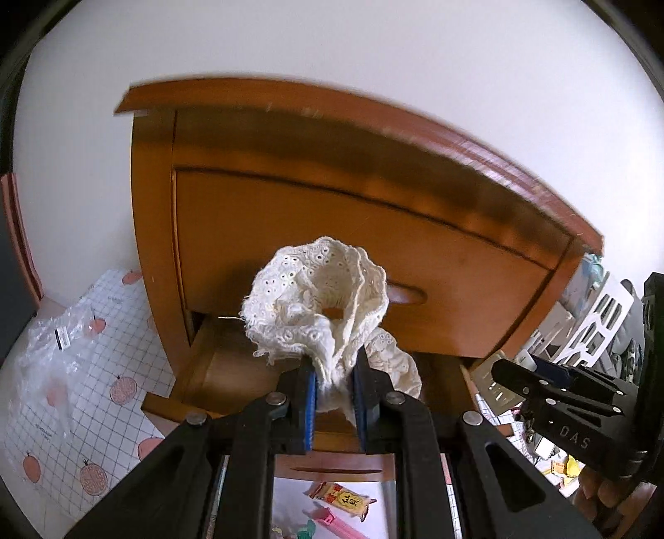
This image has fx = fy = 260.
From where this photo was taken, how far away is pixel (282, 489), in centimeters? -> It's roughly 29.1 cm from the lens.
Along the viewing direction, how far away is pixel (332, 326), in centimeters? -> I'd estimate 11.0 cm.
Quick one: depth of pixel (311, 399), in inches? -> It's about 3.3 in away.
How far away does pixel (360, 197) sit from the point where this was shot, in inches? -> Close to 6.8 in.
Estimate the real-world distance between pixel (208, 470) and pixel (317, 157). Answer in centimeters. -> The distance is about 17.0 cm.
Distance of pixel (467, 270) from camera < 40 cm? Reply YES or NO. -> YES
